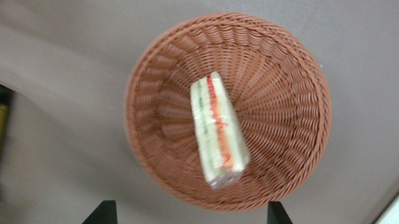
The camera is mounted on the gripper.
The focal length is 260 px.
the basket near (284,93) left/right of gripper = right
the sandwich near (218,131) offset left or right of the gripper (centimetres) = 2 right
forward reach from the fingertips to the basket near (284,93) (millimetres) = 231
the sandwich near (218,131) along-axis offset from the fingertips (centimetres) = 16
